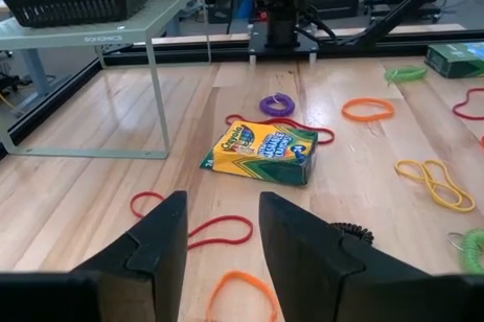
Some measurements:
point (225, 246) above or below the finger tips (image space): Below.
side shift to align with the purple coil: Right by 0.112 meters.
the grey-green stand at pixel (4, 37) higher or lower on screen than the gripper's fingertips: Higher.
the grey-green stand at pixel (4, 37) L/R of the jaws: Left.
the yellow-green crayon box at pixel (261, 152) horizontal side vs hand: Right.
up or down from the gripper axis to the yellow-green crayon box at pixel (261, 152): Down.
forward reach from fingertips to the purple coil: 0.384 meters.
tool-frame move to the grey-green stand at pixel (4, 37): Left by 0.215 meters / up by 0.047 meters / forward by 0.284 meters.
